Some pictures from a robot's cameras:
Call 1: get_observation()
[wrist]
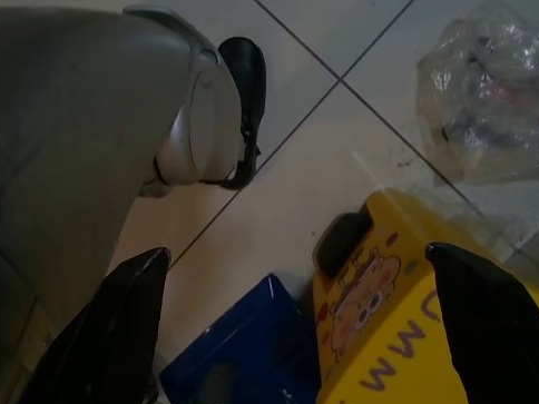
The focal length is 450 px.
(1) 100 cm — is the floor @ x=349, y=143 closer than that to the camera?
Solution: Yep
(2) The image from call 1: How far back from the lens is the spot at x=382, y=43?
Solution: Approximately 55.4 cm
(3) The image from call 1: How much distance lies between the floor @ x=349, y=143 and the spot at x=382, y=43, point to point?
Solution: Approximately 13.2 cm
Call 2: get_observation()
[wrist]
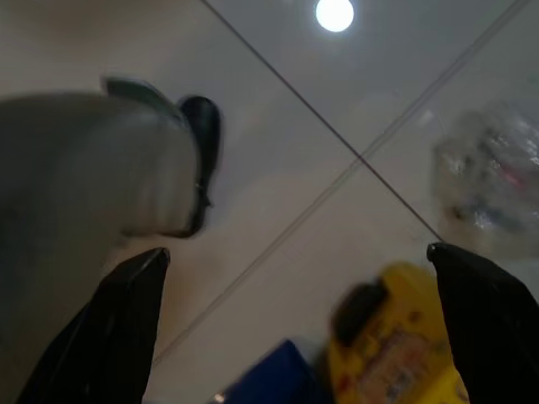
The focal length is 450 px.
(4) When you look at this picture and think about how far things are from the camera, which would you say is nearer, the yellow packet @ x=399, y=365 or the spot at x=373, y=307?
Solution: The yellow packet @ x=399, y=365
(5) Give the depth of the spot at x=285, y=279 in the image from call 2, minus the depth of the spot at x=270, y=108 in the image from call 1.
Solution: 9.0 cm
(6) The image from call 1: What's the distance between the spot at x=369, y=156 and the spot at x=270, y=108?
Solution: Approximately 14.9 cm
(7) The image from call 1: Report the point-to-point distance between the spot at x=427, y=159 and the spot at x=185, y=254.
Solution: Approximately 36.1 cm
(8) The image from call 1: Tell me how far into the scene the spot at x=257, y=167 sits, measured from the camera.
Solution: Approximately 61.5 cm
